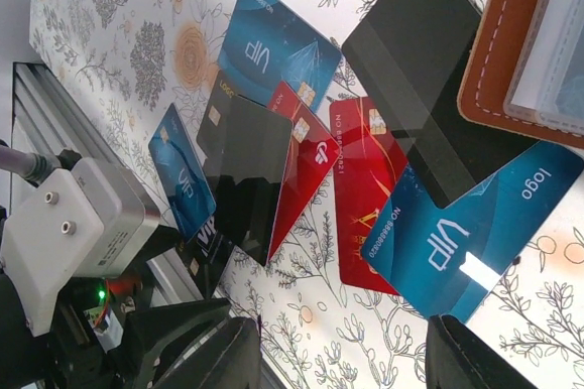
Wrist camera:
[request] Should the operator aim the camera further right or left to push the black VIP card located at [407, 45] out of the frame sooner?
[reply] left
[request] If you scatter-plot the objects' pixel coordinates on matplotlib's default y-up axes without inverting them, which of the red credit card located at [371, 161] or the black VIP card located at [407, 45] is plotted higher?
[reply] the red credit card
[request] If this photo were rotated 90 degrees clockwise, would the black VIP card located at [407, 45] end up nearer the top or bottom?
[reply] bottom
